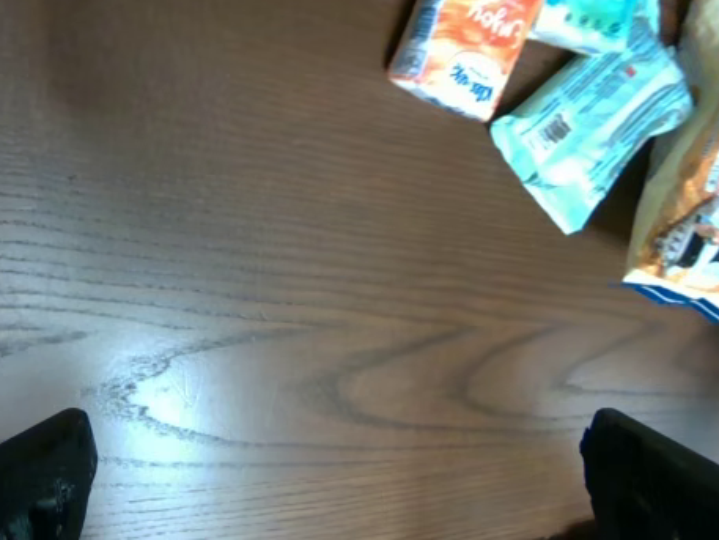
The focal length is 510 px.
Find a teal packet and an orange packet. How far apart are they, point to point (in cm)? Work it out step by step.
Teal packet: at (611, 101), depth ≈ 27.5 cm
Orange packet: at (479, 7), depth ≈ 22.7 cm
Gap across the image ≈ 9.0 cm
Depth gap = 27.5 - 22.7 = 4.8 cm
Straight-line distance = sqrt(gap across the image^2 + depth gap^2) = sqrt(9.0^2 + 4.8^2) = 10.2 cm
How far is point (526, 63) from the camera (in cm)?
28.2
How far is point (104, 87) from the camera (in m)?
0.207
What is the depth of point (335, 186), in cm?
26.1
